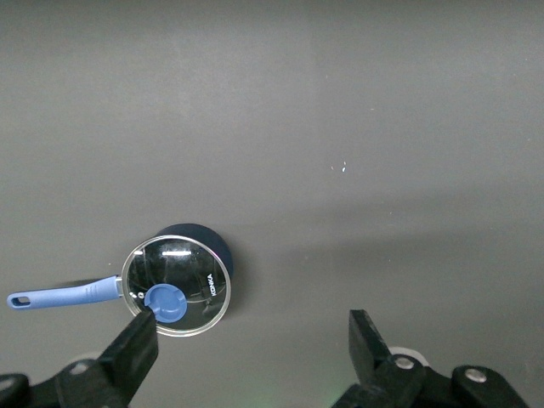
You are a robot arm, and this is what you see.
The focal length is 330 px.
how far the point at (x=312, y=294) from the point at (x=511, y=302)
Use centimeters.
Answer:
about 36 centimeters
Is it the case that the point at (x=42, y=280) lies farther from the camera than the point at (x=262, y=48)?
Answer:
yes
I'm trying to tell which is farther from the camera, the point at (x=236, y=60) or the point at (x=511, y=302).
Answer:
the point at (x=511, y=302)
Let me know the depth of the point at (x=205, y=201). Use centimeters.
Answer:
about 56 centimeters
Camera-to-point at (x=270, y=186) range? Use centimeters.
Answer:
about 55 centimeters
